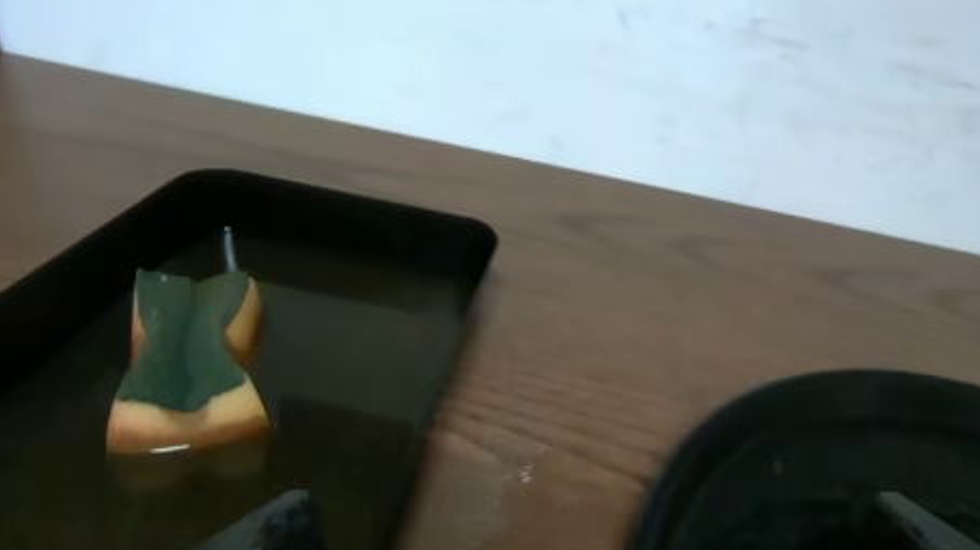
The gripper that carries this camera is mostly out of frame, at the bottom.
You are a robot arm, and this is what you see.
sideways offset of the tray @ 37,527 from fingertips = 19.6 centimetres to the left.
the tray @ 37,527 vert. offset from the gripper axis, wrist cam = 11.4 centimetres down.
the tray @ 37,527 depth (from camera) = 24.5 centimetres.
